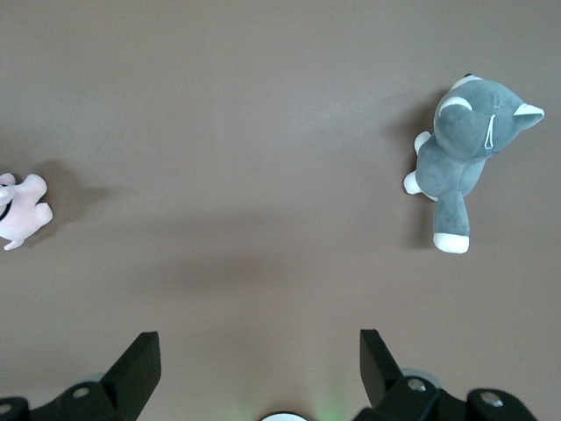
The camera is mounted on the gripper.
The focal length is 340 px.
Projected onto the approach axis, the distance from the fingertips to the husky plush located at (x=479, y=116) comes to 31.1 centimeters.
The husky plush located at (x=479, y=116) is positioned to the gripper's right.
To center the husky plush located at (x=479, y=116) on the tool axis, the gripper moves 28.2 centimeters right and 15.5 centimeters up.
